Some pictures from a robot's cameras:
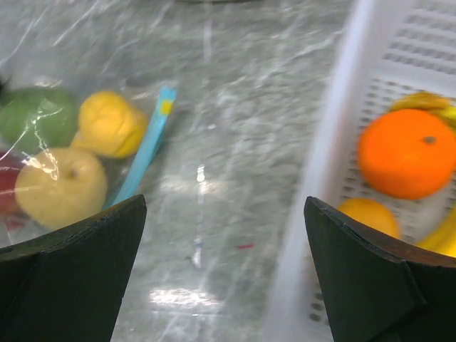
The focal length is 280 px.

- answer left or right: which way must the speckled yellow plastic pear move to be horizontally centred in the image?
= right
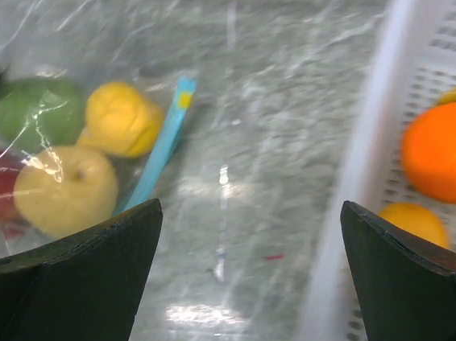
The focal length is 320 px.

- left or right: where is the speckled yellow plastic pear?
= left
